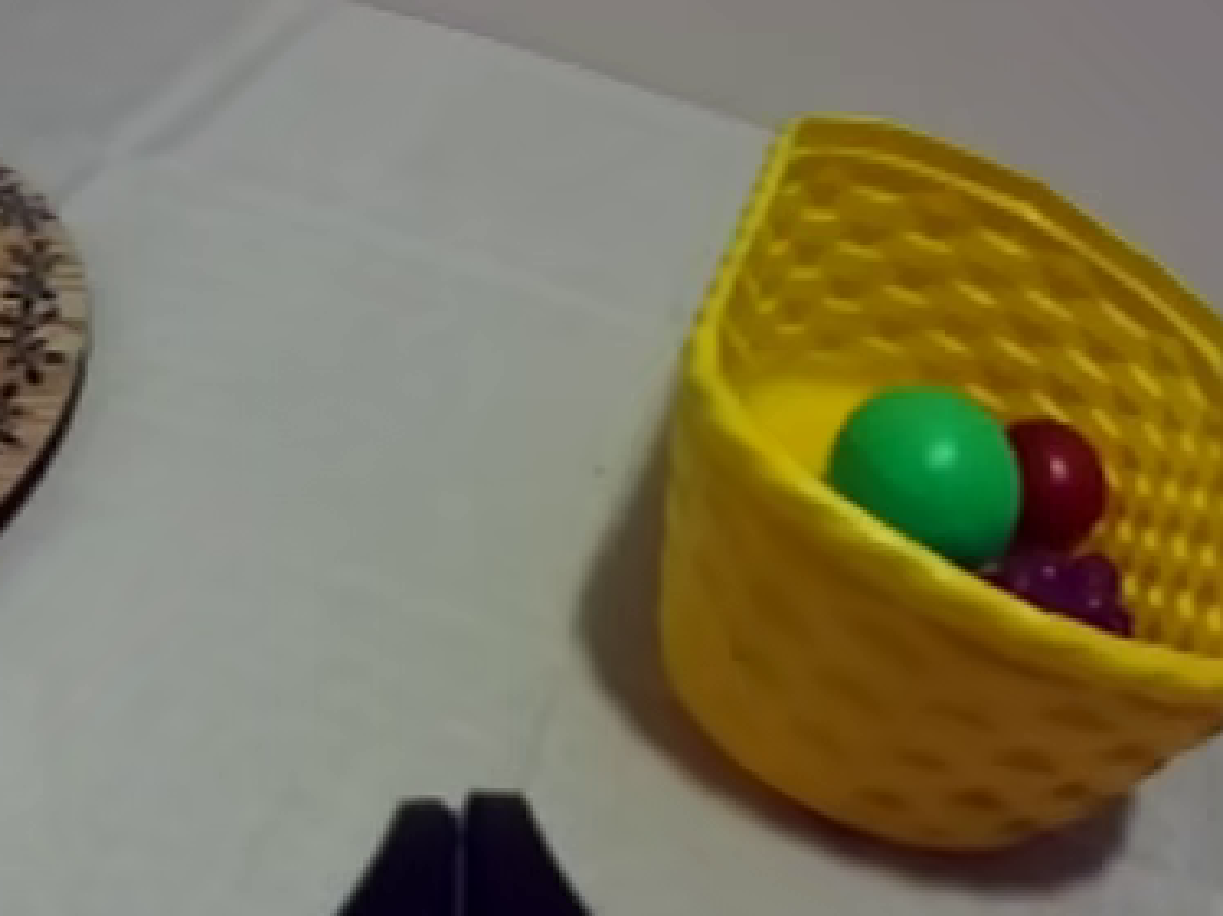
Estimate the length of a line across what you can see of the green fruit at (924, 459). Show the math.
Actual size: about 5.9 cm
Edges: (856, 413), (1014, 519)
Size in pixels = sqrt((1014 - 856)^2 + (519 - 413)^2) = 190 px
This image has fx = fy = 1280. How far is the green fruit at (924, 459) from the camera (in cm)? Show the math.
Depth = focal length * actual size / size in pixels = 1280 * 5.9 / 190 = 39.7 cm
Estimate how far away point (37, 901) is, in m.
0.263
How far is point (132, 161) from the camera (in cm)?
46.7
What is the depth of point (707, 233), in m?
0.519
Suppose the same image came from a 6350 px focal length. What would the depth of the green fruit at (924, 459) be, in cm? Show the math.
Depth = focal length * actual size / size in pixels = 6350 * 5.9 / 190 = 197.2 cm
